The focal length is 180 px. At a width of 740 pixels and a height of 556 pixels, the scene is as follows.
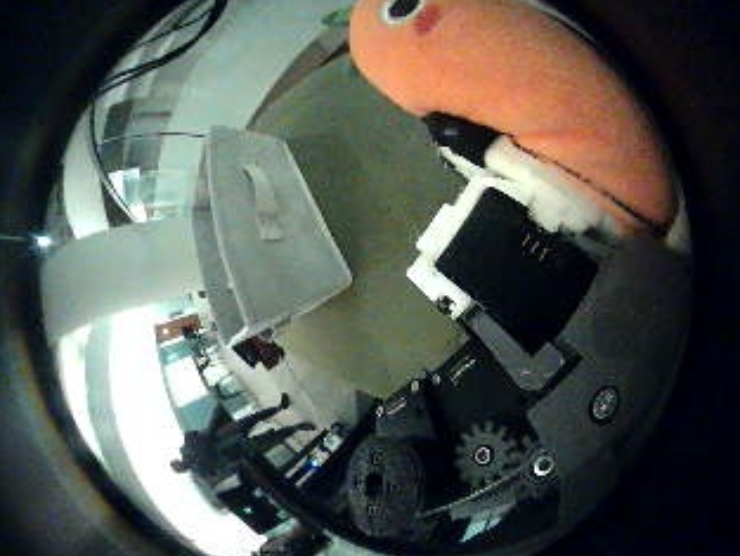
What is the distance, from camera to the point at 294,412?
5.927ft

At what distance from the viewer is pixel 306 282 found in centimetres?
20.5

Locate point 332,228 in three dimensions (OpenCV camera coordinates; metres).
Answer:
(-0.062, -0.082, 0.284)

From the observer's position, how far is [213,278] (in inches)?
11.64

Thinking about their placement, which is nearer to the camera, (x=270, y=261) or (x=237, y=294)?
(x=237, y=294)

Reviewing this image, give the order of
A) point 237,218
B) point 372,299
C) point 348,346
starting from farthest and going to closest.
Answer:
1. point 348,346
2. point 372,299
3. point 237,218

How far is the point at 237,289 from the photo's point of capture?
0.458 ft

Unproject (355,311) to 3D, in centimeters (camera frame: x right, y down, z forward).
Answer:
(-2.4, 5.7, 30.1)

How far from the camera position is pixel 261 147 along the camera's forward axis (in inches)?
8.86

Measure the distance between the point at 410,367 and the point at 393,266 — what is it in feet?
0.561

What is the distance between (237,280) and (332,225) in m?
0.177

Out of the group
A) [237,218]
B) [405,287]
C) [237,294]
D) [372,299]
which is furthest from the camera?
[372,299]

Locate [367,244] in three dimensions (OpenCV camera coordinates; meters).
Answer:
(-0.003, -0.049, 0.261)

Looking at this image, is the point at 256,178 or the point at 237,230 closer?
the point at 237,230

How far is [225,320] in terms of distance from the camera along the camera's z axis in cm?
28.7

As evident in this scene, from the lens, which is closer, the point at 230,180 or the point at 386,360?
the point at 230,180

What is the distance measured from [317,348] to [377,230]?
30.1cm

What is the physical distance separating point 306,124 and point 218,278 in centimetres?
36.4

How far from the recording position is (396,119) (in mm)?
192

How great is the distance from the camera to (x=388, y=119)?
0.196 m

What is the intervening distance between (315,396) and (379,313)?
5.078 ft

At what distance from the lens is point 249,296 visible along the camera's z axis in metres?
0.146
